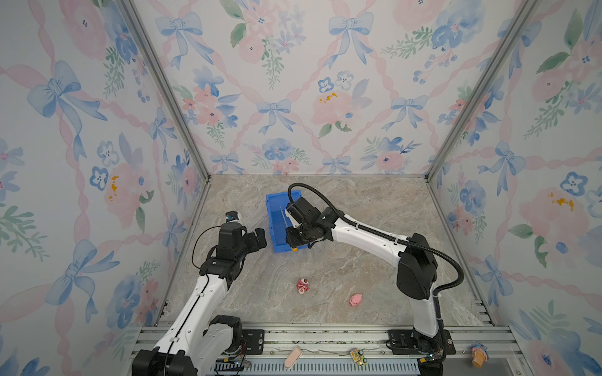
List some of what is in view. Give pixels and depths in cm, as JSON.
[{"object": "red white small toy", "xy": [302, 286], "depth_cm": 82.9}, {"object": "pink pig toy", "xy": [355, 299], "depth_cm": 82.3}, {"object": "pink oblong toy", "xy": [295, 355], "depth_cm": 71.1}, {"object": "green yellow small toy", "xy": [356, 354], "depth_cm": 71.2}]
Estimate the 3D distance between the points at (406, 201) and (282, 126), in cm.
68.2
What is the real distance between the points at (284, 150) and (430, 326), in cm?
89.2
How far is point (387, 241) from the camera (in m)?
0.53
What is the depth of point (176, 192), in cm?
100.6
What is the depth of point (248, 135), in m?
1.07
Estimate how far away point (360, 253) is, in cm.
95.2
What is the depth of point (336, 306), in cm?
82.9
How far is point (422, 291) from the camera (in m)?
0.50
